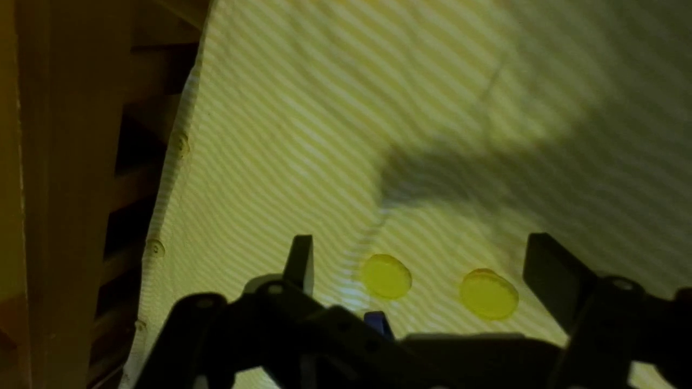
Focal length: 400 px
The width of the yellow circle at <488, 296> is 32mm.
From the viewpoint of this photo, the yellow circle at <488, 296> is 228mm away.
